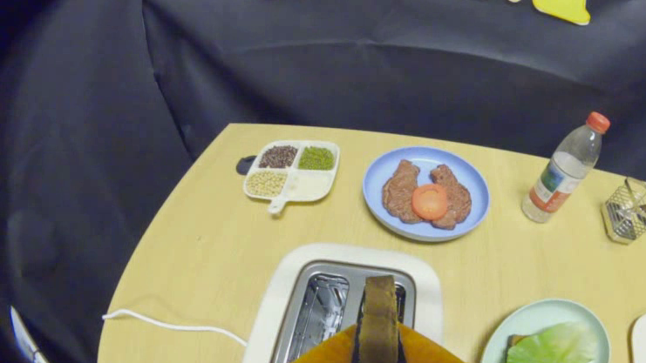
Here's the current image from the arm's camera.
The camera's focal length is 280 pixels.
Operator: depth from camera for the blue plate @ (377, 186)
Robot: Roughly 44.2 centimetres from the viewpoint.
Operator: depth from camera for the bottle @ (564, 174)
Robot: Roughly 28.8 centimetres from the viewpoint.
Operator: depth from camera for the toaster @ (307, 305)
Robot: Roughly 18.0 centimetres from the viewpoint.
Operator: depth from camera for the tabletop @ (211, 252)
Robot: Roughly 39.0 centimetres from the viewpoint.
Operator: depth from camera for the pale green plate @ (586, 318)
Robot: Roughly 19.7 centimetres from the viewpoint.
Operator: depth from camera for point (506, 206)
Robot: Roughly 40.3 centimetres from the viewpoint.
